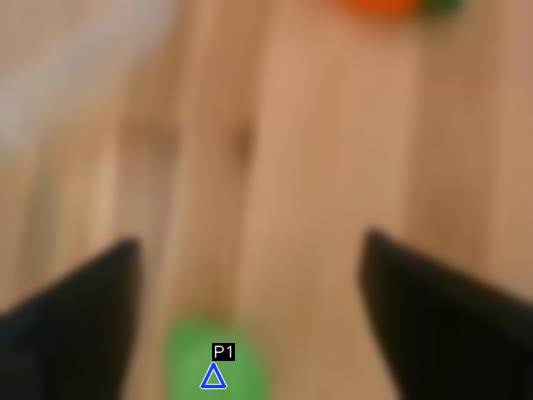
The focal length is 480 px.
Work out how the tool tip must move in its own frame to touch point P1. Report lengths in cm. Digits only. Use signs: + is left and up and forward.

[0.5, -11.4, 8.7]

